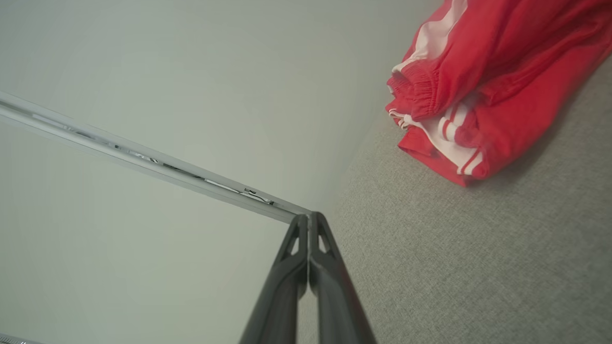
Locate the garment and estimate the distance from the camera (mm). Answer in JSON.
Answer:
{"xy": [488, 79], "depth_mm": 246}

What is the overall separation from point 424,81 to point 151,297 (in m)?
0.996

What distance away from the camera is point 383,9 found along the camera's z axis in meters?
0.625

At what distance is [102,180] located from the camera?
0.680m

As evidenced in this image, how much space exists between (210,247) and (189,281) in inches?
6.21

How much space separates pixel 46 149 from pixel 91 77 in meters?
0.225

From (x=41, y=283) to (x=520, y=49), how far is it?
125.3 centimetres

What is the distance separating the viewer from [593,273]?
0.140 m

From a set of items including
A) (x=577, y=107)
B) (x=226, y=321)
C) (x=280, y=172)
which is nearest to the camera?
(x=577, y=107)

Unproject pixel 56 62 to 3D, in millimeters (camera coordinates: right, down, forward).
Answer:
(-572, -254, 592)

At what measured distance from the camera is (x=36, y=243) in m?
0.709

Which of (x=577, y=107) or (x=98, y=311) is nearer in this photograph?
(x=577, y=107)

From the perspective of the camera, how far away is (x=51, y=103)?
0.615 m

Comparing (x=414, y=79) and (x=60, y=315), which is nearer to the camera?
(x=414, y=79)

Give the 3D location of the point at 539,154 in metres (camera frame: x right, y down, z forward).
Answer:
(0.193, -0.015, 0.209)

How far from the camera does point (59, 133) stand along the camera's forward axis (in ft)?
2.050

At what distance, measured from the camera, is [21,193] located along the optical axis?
0.656 meters

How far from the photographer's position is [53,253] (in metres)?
0.725
